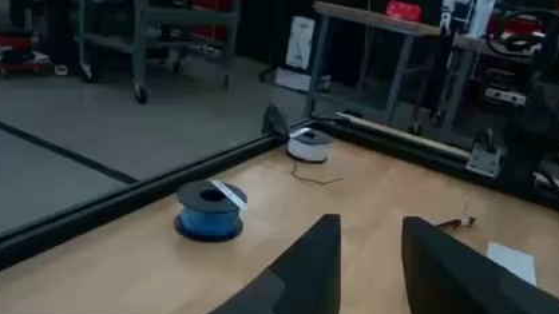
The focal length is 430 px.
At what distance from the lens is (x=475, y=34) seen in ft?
7.715

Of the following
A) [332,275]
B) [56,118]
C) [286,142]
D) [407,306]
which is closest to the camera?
[332,275]

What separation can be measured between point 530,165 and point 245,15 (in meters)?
4.659

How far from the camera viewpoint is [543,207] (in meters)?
0.629

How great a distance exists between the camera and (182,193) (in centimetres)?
43.5

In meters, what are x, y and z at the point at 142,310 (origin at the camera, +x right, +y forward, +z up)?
(-0.098, 0.326, -0.111)

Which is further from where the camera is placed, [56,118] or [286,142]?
[56,118]

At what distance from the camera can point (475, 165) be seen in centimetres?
70.2

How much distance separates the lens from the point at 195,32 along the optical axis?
4.391 metres

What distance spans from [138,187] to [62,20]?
142.00 inches

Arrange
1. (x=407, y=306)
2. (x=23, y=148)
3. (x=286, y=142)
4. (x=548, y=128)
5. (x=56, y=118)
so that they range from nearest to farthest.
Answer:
(x=407, y=306), (x=548, y=128), (x=286, y=142), (x=23, y=148), (x=56, y=118)

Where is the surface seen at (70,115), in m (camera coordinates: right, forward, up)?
(-1.300, 2.898, 0.260)

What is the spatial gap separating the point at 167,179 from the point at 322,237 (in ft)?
1.396

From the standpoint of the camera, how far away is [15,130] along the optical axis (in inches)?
100.15

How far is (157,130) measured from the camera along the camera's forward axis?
2891mm

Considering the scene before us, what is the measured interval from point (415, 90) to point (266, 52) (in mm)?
1941

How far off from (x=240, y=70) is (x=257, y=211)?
463.7 centimetres

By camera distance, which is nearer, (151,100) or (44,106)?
(44,106)

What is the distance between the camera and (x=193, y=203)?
0.420 meters

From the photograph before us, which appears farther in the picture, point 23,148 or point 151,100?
point 151,100

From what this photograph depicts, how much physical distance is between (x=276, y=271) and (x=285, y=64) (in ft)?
15.212

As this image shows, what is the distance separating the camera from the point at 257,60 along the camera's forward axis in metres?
5.097

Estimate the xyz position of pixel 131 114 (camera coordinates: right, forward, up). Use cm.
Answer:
(-98.8, 308.4, 29.0)
